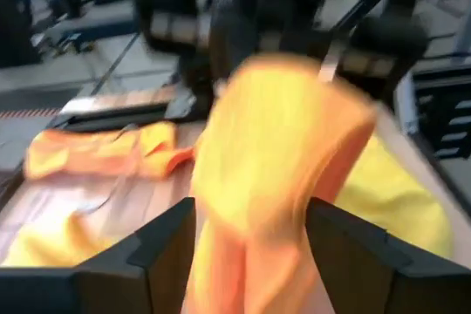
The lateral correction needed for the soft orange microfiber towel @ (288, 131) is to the right.
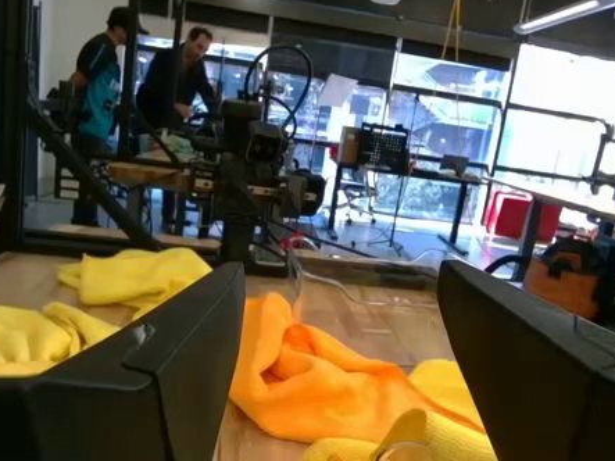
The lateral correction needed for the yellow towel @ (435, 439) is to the right.
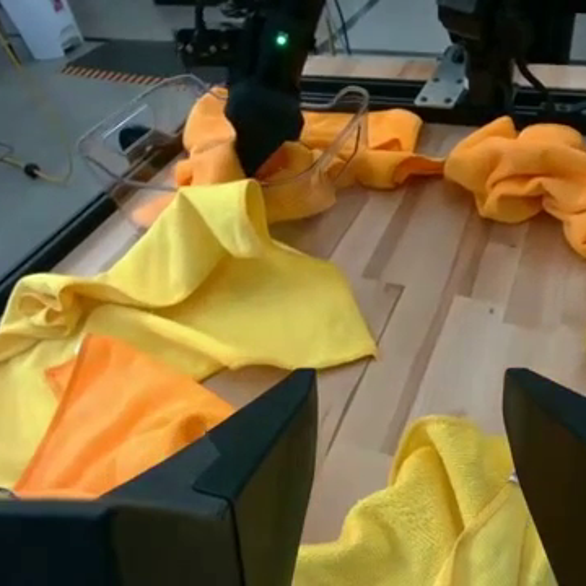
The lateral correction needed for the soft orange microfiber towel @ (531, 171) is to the right.
